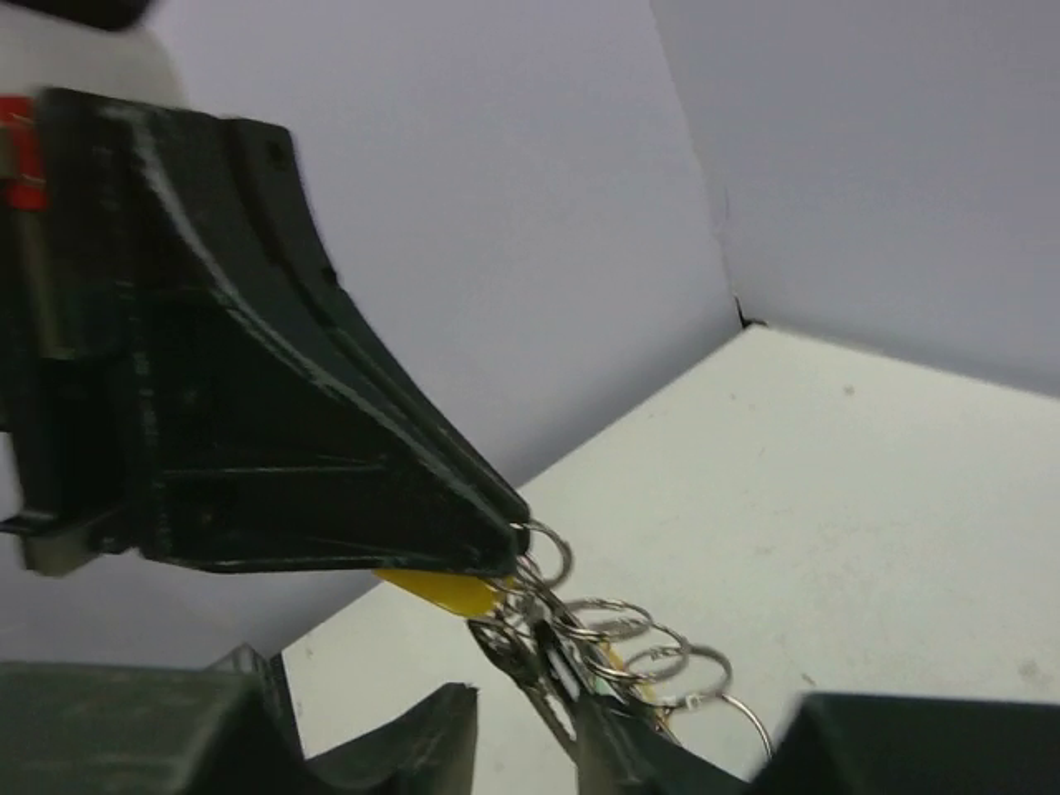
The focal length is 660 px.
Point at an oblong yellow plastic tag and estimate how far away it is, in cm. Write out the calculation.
Pixel: (461, 595)
Opposite edges: (386, 570), (494, 606)
Size in pixels = sqrt((494 - 386)^2 + (606 - 570)^2) = 114 px
Actual size ≈ 2.6 cm
Depth = focal length * actual size / size in pixels = 660 * 2.6 / 114 = 15.1 cm
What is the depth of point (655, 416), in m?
0.74
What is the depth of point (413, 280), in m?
0.67
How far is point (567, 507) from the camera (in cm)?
67.5
